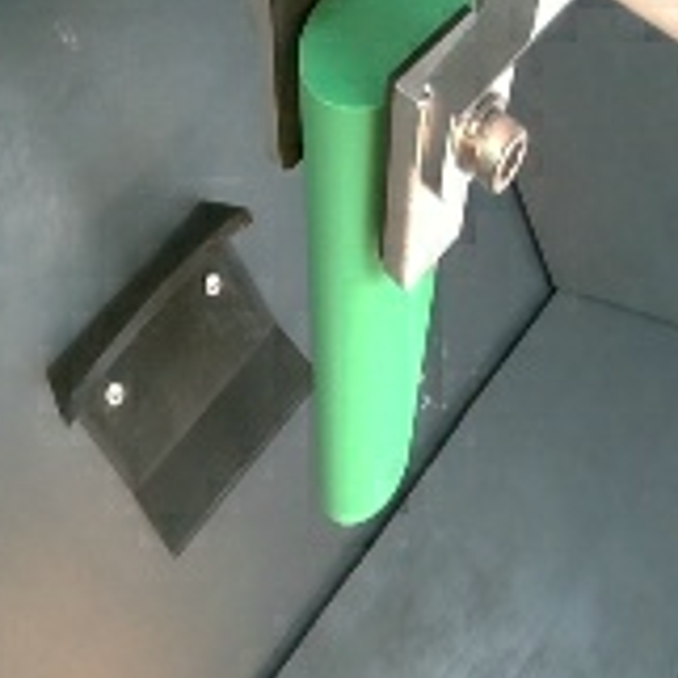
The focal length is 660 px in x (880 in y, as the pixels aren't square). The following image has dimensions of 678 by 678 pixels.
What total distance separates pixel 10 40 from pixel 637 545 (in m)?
0.48

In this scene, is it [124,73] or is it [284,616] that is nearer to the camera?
[124,73]

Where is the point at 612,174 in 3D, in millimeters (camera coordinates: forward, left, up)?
(492, -205, 93)

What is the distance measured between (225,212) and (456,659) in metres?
0.28

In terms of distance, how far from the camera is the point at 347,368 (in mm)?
176

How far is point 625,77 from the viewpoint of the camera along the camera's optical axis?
1.499 feet

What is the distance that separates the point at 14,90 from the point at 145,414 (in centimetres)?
15.4

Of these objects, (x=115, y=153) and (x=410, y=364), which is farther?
(x=115, y=153)

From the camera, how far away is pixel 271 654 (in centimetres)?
47.0

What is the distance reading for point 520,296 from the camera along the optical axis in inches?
21.31

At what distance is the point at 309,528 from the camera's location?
47.2 centimetres

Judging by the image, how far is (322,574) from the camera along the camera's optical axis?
48.3 cm

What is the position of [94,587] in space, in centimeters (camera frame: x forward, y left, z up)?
(40.1, 14.9, -11.4)

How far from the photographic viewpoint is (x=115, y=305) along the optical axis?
37.3 centimetres

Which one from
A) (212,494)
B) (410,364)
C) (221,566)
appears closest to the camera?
(410,364)

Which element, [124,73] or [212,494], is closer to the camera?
[124,73]

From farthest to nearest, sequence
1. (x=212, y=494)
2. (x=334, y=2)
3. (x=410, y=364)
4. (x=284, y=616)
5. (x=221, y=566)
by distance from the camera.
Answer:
(x=284, y=616) > (x=221, y=566) > (x=212, y=494) > (x=410, y=364) > (x=334, y=2)

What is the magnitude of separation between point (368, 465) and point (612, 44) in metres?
0.35

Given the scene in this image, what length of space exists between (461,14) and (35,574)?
0.36 m

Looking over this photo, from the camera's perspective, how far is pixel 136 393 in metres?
0.39

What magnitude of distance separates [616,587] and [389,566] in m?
0.16

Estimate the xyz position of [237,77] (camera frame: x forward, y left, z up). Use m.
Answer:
(0.402, 0.063, 0.121)

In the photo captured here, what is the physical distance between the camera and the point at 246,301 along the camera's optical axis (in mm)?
417
